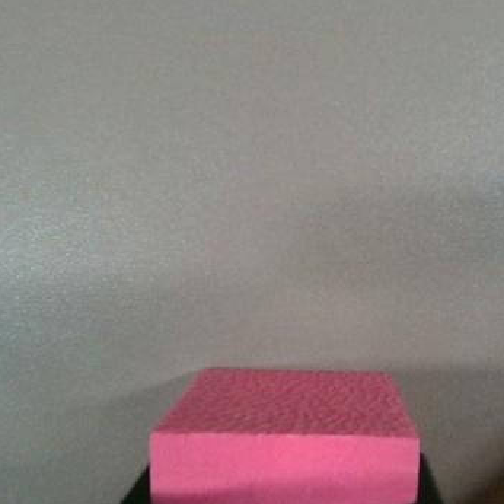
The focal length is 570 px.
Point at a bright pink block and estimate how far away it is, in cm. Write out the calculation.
Pixel: (284, 472)
Edges: (153, 496), (414, 496)
Size in the image = 414 - 153 = 261 px
Actual size: about 5.9 cm
Distance from the camera = focal length * actual size / size in the image = 570 * 5.9 / 261 = 12.9 cm
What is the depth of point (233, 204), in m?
0.177
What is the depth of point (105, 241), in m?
0.177
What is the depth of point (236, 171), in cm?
17.7
